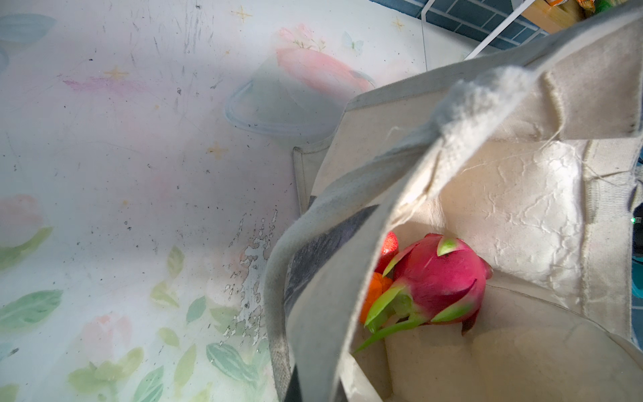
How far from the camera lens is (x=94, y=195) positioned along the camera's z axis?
0.229 m

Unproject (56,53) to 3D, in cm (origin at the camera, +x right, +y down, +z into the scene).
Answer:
(-28.0, -16.5, 24.4)

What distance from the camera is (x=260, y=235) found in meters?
0.280

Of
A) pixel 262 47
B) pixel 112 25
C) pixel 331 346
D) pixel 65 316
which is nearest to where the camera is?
pixel 331 346

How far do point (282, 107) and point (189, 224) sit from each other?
20.0 cm

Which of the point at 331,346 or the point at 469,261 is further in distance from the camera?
the point at 469,261

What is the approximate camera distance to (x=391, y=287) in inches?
8.82

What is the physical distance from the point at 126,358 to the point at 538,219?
1.348ft

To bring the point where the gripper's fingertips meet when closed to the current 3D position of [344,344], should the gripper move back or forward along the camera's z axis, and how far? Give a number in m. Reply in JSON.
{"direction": "back", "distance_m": 0.031}

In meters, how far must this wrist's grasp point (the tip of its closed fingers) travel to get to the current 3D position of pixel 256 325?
0.188

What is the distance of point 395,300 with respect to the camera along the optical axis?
21.8 centimetres

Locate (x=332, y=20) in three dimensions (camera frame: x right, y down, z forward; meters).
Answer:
(0.032, -0.332, 0.413)

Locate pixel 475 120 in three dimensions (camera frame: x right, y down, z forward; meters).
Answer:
(0.041, -0.022, 0.057)

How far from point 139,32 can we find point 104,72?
0.223 ft

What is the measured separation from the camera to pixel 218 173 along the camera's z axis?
0.278 meters

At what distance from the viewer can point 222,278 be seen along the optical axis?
0.254 meters

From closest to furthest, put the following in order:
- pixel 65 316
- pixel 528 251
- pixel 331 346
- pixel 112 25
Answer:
pixel 331 346, pixel 65 316, pixel 528 251, pixel 112 25

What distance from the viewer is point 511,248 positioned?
23.2 cm

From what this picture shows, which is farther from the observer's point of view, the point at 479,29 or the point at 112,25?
the point at 479,29

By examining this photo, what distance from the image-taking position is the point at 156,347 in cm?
22.0

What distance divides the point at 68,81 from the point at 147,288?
0.743ft

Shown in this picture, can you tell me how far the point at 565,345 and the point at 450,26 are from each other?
673mm

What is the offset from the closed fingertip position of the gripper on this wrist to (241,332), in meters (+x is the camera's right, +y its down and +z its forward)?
(-0.080, 0.071, 0.155)

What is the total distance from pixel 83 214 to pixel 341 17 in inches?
19.29

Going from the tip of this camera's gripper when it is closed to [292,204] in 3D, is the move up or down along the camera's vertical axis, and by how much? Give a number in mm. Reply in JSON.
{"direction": "up", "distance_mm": 63}

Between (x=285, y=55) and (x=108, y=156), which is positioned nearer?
(x=108, y=156)

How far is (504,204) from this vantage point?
226 millimetres
